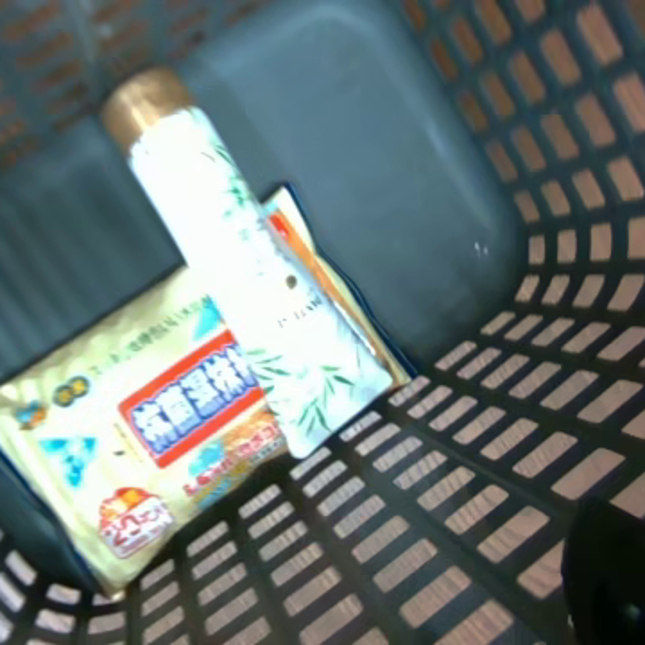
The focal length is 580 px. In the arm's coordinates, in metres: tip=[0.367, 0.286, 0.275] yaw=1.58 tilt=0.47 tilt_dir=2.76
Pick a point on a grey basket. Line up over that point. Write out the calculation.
Grey basket: at (541, 153)
Spot straight below the gripper: (165, 375)
Gap right in the image ≈ 0.207 m
Gap up in the image ≈ 0.125 m
Image right, in the arm's axes = (cos(yaw), sin(yaw)) = (cos(1.58), sin(1.58)) = (-0.009, 1.000)
Image up, in the arm's axes = (-sin(yaw), cos(yaw)) = (-1.000, -0.009)
Move = gap right × image right + gap up × image up = 0.207 × (-0.009, 1.000) + 0.125 × (-1.000, -0.009) = (-0.127, 0.206) m
Target = tip + move = (0.367, 0.286) + (-0.127, 0.206) = (0.240, 0.492) m
Distance to move = √((-0.127)² + 0.206²) = 0.242 m
Already lined up (within 0.02 m)? 0.242 ≥ 0.02, so no
